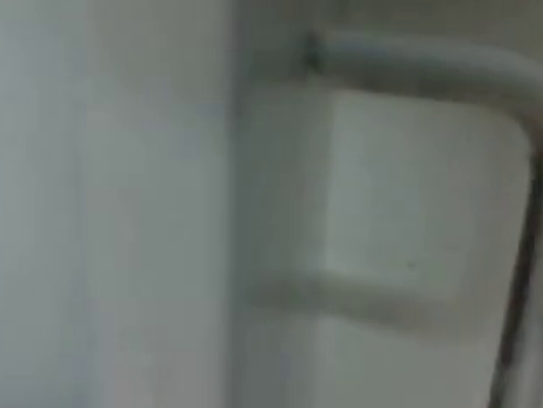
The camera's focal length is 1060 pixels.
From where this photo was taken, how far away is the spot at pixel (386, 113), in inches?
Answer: 5.8 inches
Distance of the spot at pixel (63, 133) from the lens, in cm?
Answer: 16.6 centimetres
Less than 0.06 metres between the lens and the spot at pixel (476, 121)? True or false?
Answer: False
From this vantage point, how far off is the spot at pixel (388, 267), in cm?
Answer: 15.6 centimetres
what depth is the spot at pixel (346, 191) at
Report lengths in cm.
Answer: 15.4 centimetres
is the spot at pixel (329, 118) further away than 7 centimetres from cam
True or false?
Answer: True
